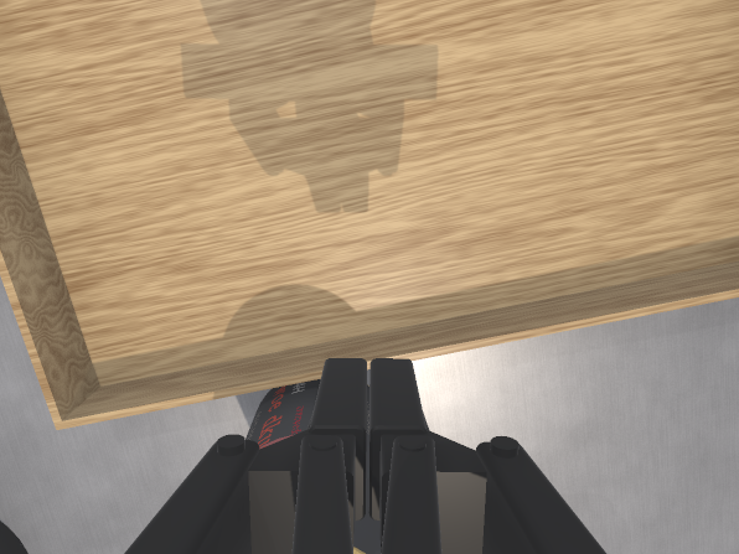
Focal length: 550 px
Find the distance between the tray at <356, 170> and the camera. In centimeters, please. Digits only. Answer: 23.5
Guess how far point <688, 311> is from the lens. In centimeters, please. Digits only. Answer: 25.6
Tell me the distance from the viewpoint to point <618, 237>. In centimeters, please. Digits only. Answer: 24.4
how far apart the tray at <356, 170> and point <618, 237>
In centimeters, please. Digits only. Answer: 12.1
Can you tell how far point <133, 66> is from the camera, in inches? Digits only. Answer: 8.8
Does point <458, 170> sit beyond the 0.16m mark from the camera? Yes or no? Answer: Yes
